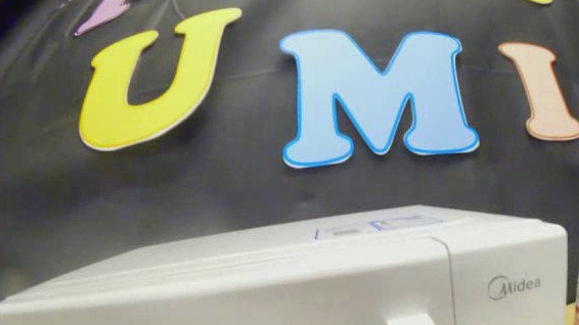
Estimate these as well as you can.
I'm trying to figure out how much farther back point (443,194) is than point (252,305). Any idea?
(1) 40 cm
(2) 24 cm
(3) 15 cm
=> 1
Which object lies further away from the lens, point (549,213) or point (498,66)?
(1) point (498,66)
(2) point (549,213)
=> 1
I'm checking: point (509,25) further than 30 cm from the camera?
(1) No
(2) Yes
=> 2
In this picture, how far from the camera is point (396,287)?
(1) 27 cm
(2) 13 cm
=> 2
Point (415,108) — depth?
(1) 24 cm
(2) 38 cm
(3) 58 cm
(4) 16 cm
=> 3
